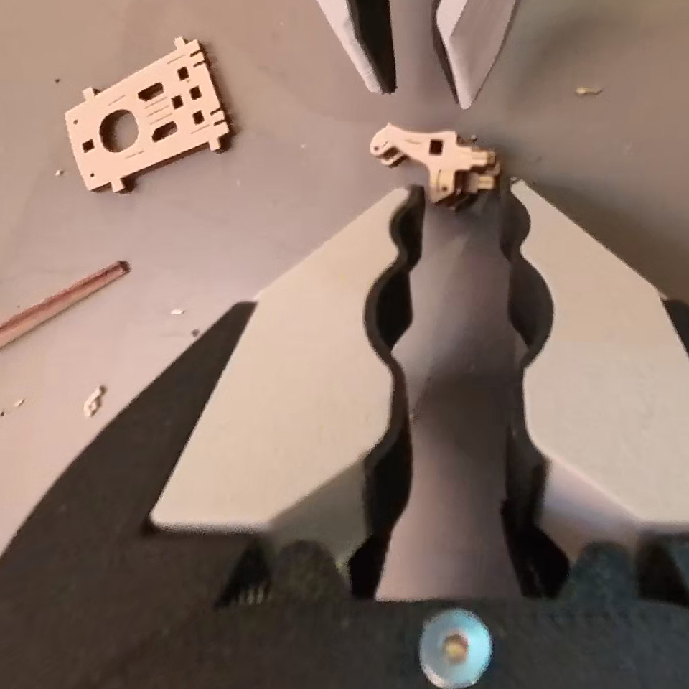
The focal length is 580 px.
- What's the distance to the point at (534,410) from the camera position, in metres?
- 0.074 m.
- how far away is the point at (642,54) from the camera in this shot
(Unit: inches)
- 5.0 in, roughly.
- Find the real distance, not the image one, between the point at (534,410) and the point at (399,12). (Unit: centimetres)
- Somewhere around 12.8 cm.
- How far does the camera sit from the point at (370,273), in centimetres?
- Roughly 10.1 cm.
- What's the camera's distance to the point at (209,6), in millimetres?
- Close to 172 mm.
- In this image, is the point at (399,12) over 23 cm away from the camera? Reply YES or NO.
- NO.
